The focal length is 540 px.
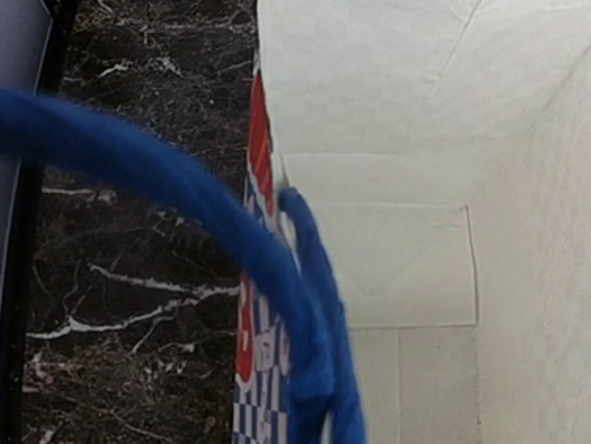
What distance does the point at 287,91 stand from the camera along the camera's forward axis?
22.7 centimetres

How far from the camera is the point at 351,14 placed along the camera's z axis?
0.185 metres

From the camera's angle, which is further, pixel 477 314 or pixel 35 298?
pixel 35 298

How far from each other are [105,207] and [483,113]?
285 mm

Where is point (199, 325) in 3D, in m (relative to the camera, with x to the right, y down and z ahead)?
(-0.067, 0.072, 0.367)

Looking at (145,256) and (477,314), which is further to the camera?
(145,256)

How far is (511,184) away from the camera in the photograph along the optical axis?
0.288 metres

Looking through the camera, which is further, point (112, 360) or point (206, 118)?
point (206, 118)

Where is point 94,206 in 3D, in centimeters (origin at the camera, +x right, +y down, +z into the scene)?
(-15.6, -1.3, 40.1)

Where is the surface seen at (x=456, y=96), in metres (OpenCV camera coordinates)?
(0.074, -0.058, 0.236)

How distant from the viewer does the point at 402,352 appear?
0.343 m

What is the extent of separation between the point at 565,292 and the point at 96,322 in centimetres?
30.7

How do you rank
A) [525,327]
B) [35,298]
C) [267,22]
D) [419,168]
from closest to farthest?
1. [267,22]
2. [525,327]
3. [419,168]
4. [35,298]

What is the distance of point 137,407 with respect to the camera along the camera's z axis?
346mm

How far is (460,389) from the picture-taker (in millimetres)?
332

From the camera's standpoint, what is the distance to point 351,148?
10.92 inches

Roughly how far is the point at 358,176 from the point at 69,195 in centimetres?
23.7

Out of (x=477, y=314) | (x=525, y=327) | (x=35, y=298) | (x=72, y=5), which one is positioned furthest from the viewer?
(x=72, y=5)

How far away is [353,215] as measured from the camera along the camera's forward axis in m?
0.348

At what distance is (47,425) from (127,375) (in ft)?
0.241

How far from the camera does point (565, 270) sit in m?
0.235

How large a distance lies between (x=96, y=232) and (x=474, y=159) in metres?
0.276

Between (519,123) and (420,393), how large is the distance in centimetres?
18.3
